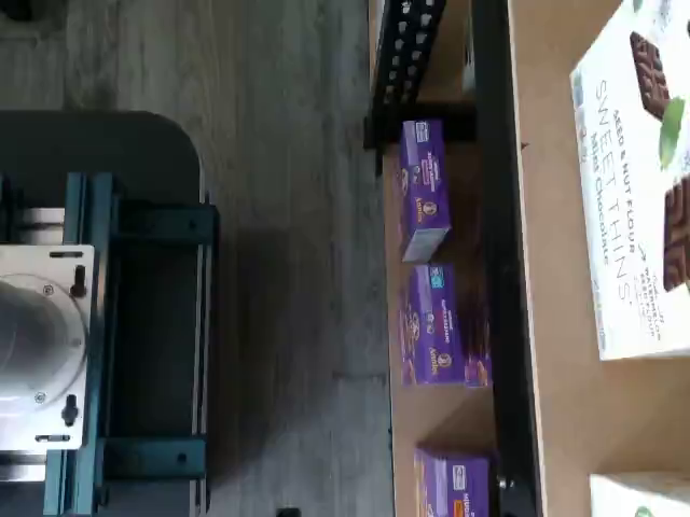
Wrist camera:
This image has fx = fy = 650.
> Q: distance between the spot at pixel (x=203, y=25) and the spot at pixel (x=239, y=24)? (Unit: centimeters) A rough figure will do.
5 cm
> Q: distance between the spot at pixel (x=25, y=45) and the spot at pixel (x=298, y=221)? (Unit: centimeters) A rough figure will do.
45 cm
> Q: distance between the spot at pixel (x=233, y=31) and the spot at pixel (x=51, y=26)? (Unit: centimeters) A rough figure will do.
25 cm
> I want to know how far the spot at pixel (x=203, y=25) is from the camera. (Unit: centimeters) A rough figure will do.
90 cm
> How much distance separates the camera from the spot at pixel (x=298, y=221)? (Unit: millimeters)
853 mm
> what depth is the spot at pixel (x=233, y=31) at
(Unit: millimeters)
900 mm
